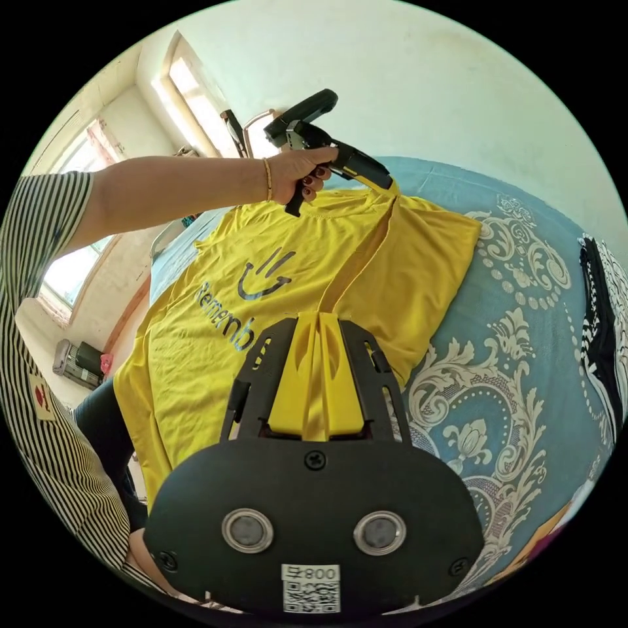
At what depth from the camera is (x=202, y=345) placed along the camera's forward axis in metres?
0.341

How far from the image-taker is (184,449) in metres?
0.222

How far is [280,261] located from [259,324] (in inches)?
6.27

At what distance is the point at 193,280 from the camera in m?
0.519

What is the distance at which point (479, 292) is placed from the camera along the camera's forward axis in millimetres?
208

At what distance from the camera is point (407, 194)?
0.384m

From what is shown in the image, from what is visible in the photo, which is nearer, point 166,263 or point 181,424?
point 181,424

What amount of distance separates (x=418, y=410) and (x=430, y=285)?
168mm

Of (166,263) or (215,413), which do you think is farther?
(166,263)

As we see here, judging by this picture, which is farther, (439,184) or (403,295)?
(439,184)

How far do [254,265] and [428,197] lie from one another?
478mm

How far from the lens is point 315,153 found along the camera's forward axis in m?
0.187

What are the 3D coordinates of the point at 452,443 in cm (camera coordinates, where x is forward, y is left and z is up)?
(13.9, -14.9, -13.6)

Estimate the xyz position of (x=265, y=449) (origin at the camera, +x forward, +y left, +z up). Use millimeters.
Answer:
(46, 15, -40)

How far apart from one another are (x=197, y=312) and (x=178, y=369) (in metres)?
0.154

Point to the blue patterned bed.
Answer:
(523,366)

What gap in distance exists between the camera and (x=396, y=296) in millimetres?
240

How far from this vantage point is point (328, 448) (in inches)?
1.87
